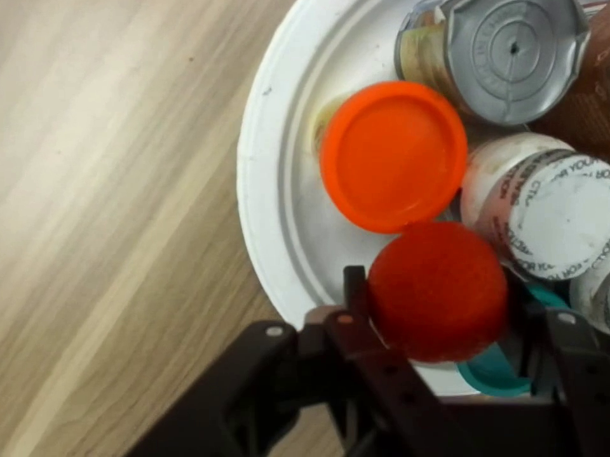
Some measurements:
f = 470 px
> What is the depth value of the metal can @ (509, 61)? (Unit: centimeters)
The metal can @ (509, 61) sits about 13.8 centimeters away.
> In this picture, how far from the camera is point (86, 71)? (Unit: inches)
About 7.5 inches.
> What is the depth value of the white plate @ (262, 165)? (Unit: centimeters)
18.4 centimeters, roughly.
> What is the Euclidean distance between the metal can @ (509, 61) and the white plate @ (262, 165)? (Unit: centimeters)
9.5 centimeters or so.
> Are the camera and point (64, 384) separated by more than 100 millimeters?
yes
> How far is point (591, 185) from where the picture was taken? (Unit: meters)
It's about 0.131 meters away.
